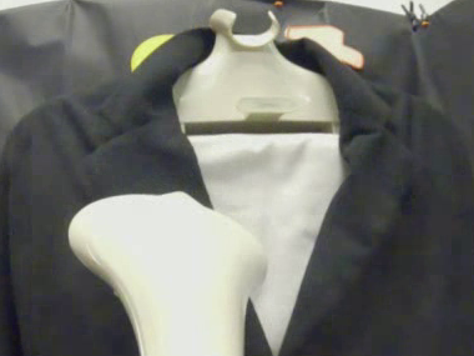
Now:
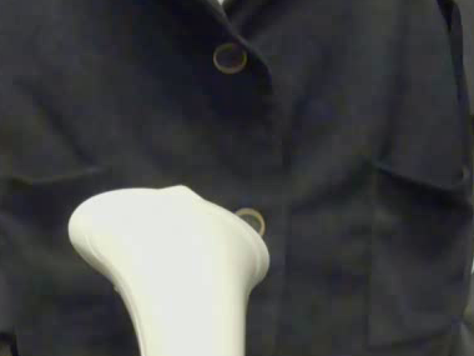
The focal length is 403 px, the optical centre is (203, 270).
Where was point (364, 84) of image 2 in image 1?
out of view
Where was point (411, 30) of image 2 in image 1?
[455, 317]
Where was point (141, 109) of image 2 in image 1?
out of view
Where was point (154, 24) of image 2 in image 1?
out of view
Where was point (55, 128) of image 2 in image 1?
out of view
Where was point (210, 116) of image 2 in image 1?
out of view
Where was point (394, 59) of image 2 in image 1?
out of view
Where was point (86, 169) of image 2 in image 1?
out of view
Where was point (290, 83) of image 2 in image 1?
out of view
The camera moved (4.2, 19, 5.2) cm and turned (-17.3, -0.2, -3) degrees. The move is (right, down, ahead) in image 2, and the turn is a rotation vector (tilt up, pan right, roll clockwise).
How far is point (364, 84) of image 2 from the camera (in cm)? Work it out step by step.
In image 1: out of view, so can't triangulate
Estimated depth ≈ 24.3 cm
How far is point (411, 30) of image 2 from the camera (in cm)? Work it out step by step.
In image 1: (455, 317)
Lens distortion: too large to triangulate
Estimated depth ≈ 23.2 cm
